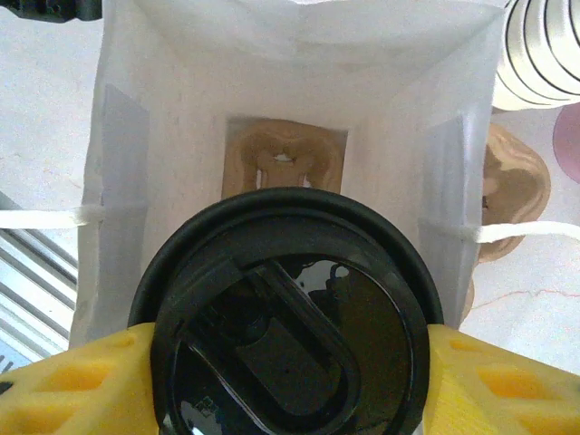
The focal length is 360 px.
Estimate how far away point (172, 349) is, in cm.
7.8
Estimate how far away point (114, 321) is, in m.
0.114
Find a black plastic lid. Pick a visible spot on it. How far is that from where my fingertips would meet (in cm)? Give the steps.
Where the fingertips would meet: at (293, 344), depth ≈ 9.4 cm
Black plastic lid: at (291, 301), depth ≈ 7.9 cm
Forward = object depth - fingertip depth = 7.9 - 9.4 = -1.5 cm
Right of the fingertips ≈ -0.1 cm
Down from the fingertips ≈ -1.5 cm
Total distance = sqrt(forward^2 + right^2 + down^2) = sqrt((-1.5)^2 + (-0.1)^2 + (-1.5)^2) = 2.1 cm
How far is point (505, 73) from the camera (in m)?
0.244
